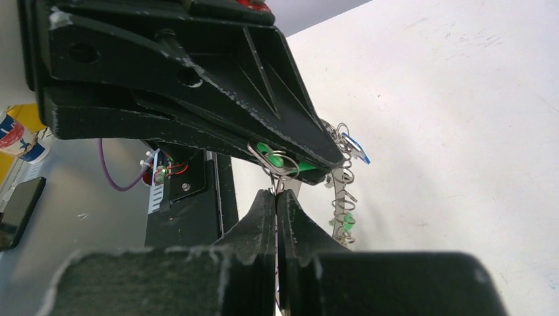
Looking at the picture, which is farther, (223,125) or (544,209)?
(544,209)

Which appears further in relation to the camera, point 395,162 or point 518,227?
point 395,162

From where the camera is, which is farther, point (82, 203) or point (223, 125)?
point (82, 203)

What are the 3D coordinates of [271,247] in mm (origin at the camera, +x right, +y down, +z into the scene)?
(-1, 25, 78)

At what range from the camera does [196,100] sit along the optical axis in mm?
112

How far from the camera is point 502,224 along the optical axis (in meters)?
0.304

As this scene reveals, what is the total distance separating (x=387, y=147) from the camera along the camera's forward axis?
0.410 m

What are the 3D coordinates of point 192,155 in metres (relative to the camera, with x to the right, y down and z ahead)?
(-0.156, -0.002, 0.525)

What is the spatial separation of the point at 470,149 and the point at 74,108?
423mm

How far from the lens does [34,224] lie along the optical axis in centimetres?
58.8

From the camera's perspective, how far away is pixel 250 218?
0.100 m

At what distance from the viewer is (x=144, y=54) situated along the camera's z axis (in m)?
0.095

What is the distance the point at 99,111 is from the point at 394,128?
15.94 inches

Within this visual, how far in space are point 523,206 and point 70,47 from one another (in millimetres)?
413

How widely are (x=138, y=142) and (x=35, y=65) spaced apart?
581 millimetres

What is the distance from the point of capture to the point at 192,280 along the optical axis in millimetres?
30

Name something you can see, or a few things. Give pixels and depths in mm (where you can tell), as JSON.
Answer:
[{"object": "small wire ring", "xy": [275, 178]}, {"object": "dark phone-like slab", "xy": [16, 210], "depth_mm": 618}]

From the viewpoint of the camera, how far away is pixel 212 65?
128 mm
